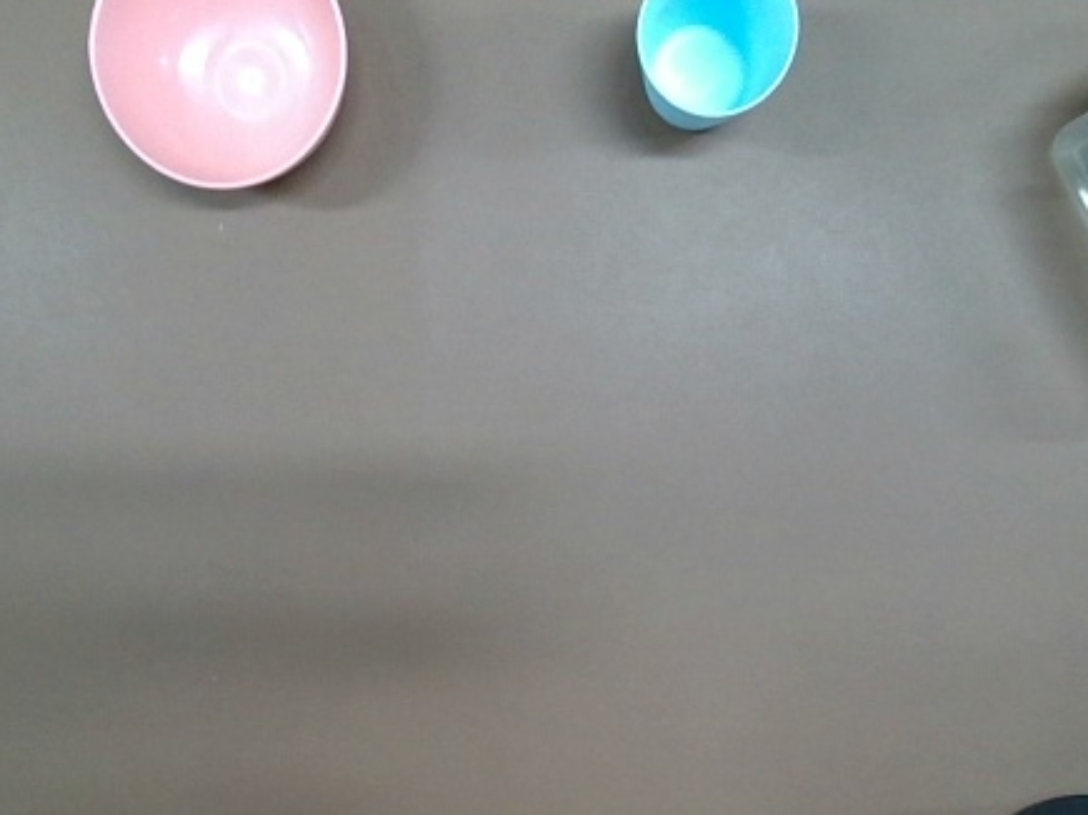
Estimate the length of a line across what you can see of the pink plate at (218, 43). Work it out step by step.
Actual size ≈ 13.1 cm
Opposite edges: (91, 57), (346, 57)
Size in the image = 346 − 91 = 255 px
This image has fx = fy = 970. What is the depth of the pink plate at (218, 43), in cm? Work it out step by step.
Depth = focal length × actual size ÷ size in the image = 970 × 13.1 ÷ 255 = 49.8 cm
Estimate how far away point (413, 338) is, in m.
0.568
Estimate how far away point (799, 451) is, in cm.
56.7
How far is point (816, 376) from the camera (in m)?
0.559
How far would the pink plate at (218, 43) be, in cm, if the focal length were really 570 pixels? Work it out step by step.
Depth = focal length × actual size ÷ size in the image = 570 × 13.1 ÷ 255 = 29.3 cm
